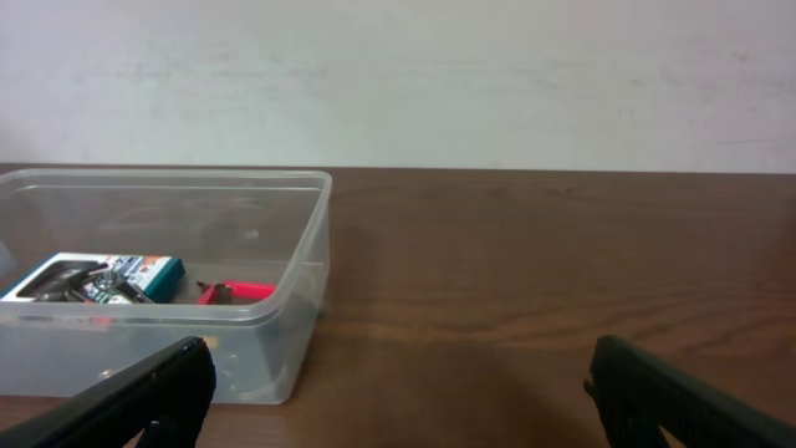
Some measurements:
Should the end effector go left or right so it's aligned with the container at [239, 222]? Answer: Left.
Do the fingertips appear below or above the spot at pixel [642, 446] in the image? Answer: Above.
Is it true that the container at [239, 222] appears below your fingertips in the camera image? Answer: No.
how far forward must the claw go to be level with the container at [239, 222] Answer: Approx. 297 millimetres.
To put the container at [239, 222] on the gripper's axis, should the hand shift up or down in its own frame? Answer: Down.
